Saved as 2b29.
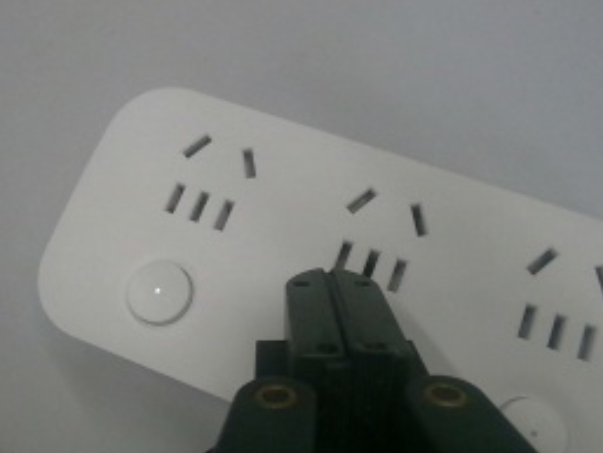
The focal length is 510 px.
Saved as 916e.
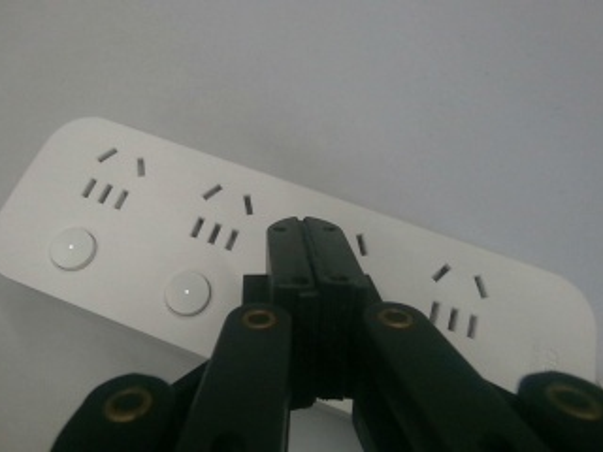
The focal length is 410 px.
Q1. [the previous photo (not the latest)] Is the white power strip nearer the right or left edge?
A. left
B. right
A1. B. right

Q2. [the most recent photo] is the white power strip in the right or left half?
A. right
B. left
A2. B. left

